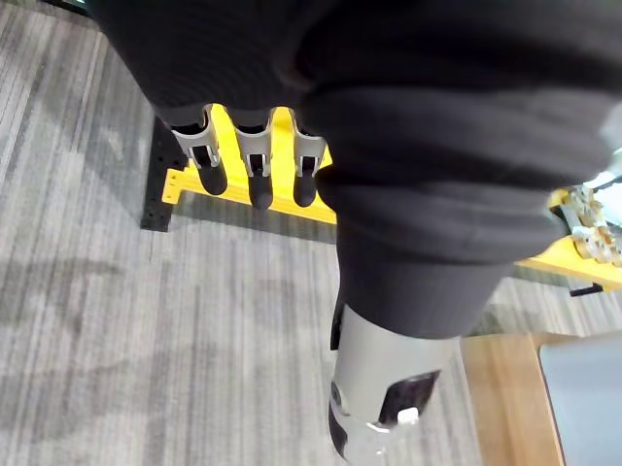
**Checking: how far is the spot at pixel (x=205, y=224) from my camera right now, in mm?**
about 621mm

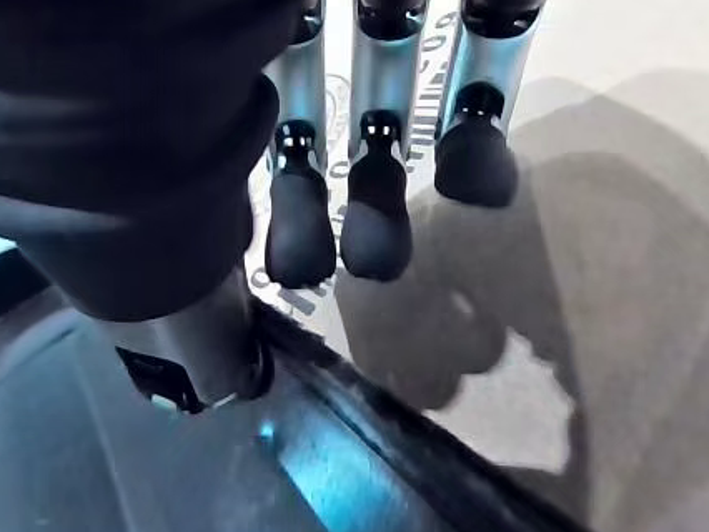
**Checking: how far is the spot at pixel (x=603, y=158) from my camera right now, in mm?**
about 125mm

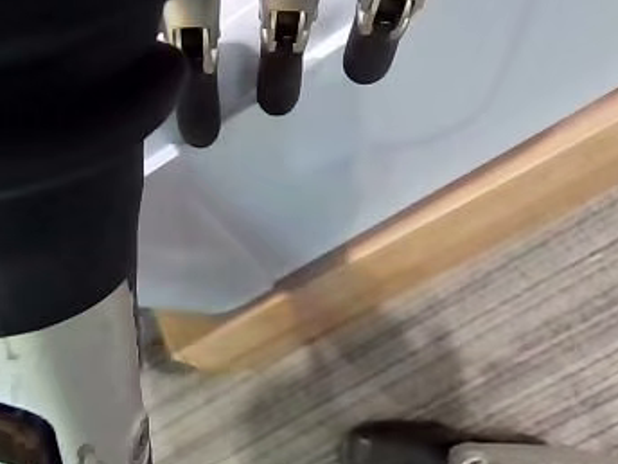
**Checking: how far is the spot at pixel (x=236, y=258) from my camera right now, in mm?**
about 343mm

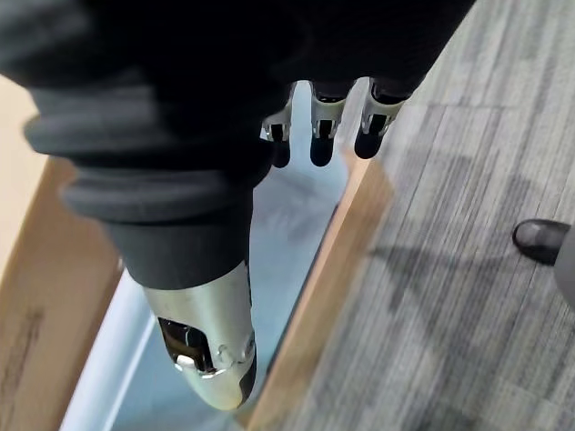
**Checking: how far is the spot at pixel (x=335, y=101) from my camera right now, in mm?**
about 137mm

